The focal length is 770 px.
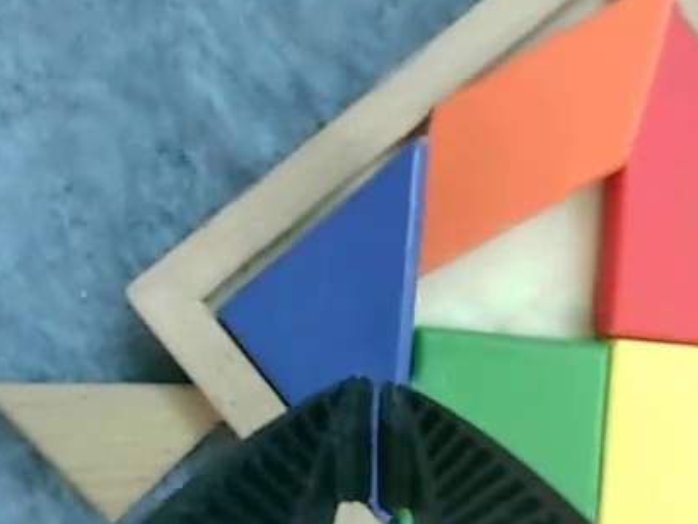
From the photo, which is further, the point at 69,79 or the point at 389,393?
the point at 69,79

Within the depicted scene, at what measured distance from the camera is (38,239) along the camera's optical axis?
0.155 meters

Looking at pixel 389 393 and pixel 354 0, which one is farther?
pixel 354 0

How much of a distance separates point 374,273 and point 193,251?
33 millimetres

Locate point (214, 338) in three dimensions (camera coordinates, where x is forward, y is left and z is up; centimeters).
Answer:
(14.0, 2.4, -1.4)

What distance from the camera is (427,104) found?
141 millimetres

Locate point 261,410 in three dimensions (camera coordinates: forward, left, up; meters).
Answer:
(0.140, 0.015, -0.027)

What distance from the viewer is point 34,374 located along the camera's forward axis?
0.155 meters

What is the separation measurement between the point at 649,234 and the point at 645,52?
0.034m

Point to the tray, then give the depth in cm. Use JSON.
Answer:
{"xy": [366, 110], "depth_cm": 14.0}

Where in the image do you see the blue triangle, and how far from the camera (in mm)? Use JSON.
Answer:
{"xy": [340, 292], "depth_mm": 135}

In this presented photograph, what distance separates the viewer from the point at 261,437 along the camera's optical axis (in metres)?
0.108

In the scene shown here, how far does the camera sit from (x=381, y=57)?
0.152m

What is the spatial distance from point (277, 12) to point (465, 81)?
0.040 meters

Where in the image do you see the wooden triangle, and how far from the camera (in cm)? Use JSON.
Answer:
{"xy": [104, 434], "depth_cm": 14.6}

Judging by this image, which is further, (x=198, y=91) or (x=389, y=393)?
(x=198, y=91)

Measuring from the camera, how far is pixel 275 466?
0.103 metres

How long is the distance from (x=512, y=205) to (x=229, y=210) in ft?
0.169

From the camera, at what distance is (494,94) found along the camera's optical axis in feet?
0.462

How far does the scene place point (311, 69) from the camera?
0.152 m
